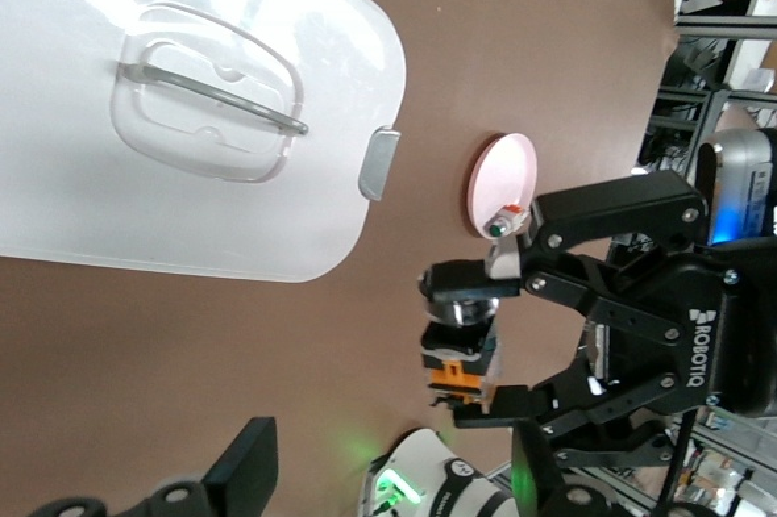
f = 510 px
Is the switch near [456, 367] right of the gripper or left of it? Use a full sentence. To reach the switch near [456, 367], the hand has to go right.
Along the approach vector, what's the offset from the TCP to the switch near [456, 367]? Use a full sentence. The axial distance from the jaws to the switch near [456, 367] is 146 millimeters.
